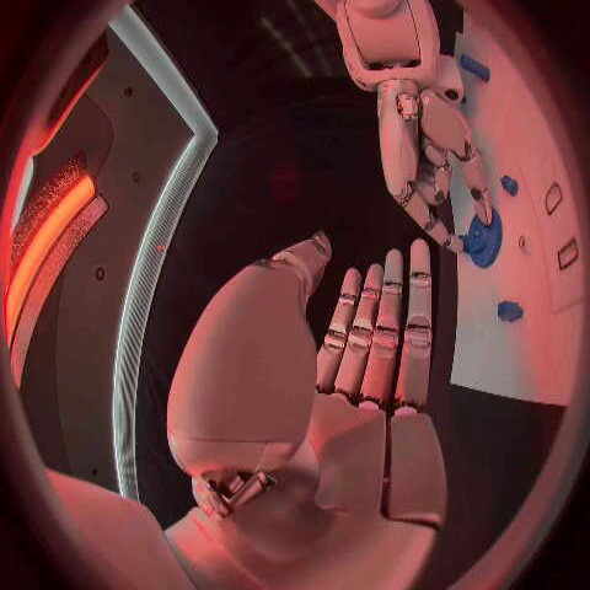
Estimate the real-world distance between pixel (363, 172) and pixel (305, 135). Report lengths in inches. Number only.
17.8
Quick one: depth of pixel (305, 135) in inches? Number only.
32.7
Pixel (359, 178): less than 34 inches from camera? Return a boolean.
true
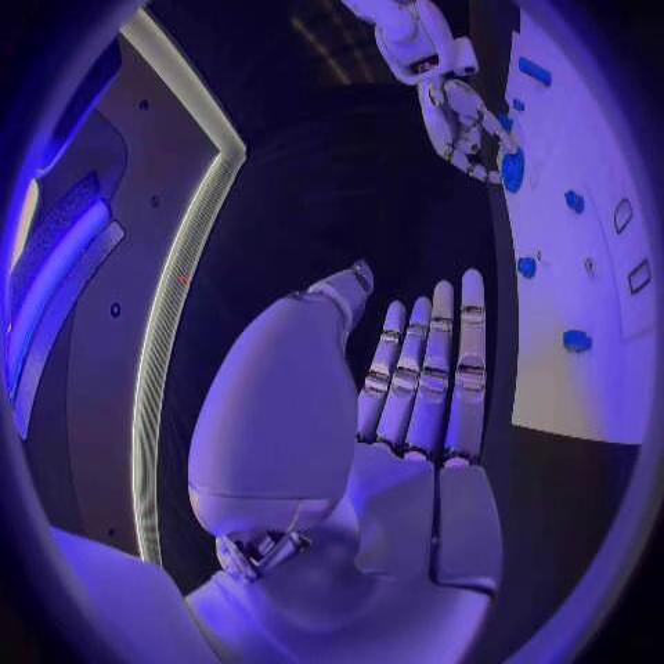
Estimate the real-world distance between pixel (240, 307) and pixel (323, 228). Report lengths in inches. Number only.
18.0
Quick one: depth of pixel (368, 199) in inches? Number only.
26.7
Pixel (240, 307): less than 50 inches from camera? Return a boolean.
true
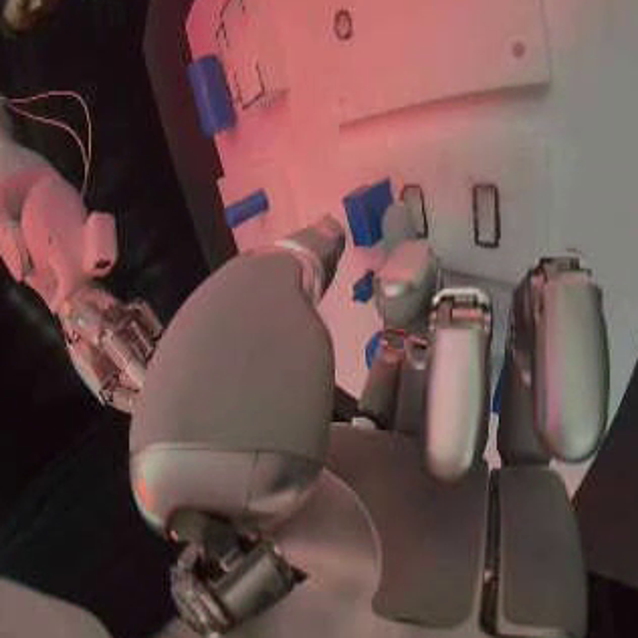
Estimate the real-world distance between pixel (481, 202) and pixel (390, 87). Report lengths in inches. Number only.
2.3
Quick one: depth of pixel (481, 202) in inches? Number only.
3.8
Pixel (416, 219): less than 7 inches from camera? Return a boolean.
true
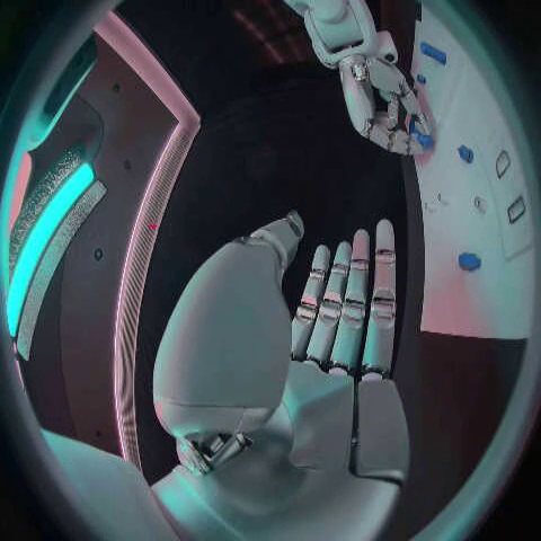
Estimate the real-world distance between pixel (153, 266) and pixel (156, 293). Report lengths in inches. Number only.
7.9
Quick one: depth of pixel (303, 136) in inches? Number only.
27.4
Pixel (153, 266): less than 20 inches from camera? Return a boolean.
false
